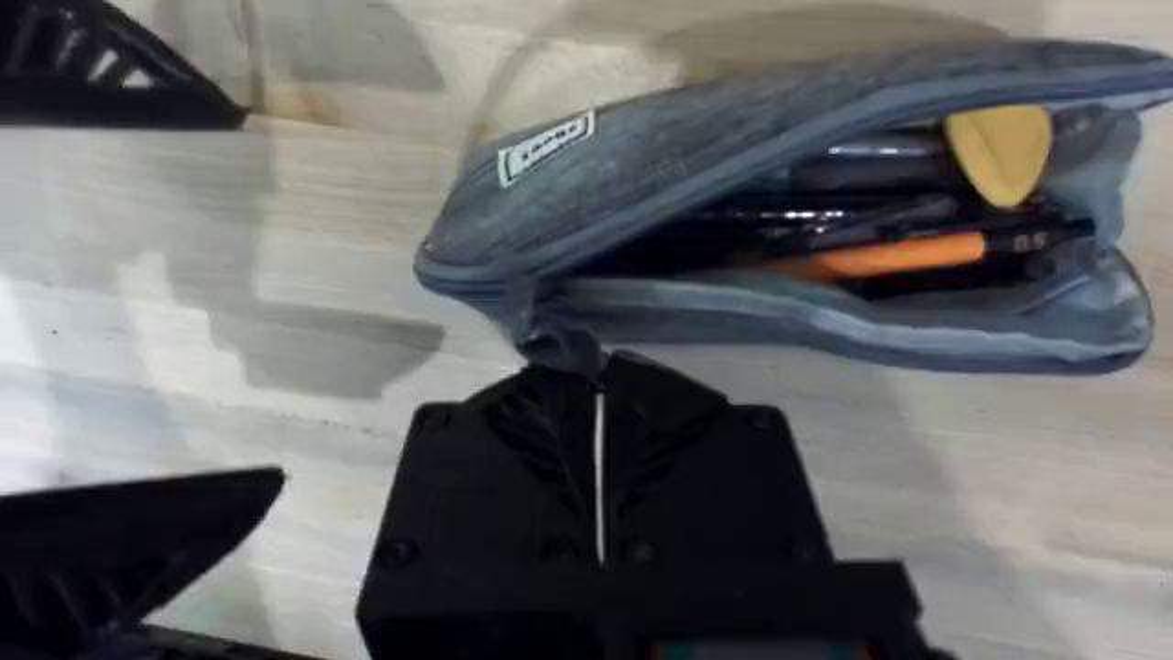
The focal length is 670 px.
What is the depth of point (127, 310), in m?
0.311
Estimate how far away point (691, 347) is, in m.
0.287
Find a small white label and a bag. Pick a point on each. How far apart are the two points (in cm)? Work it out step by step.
Small white label: pixel (536, 149), depth ≈ 21.7 cm
Bag: pixel (596, 176), depth ≈ 19.9 cm
Difference across the image ≈ 2.3 cm
Depth difference = 21.7 - 19.9 = 1.8 cm
Total distance = √(difference across the image² + depth difference²) = √(2.3² + 1.8²) = 2.9 cm
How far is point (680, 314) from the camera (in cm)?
20.1
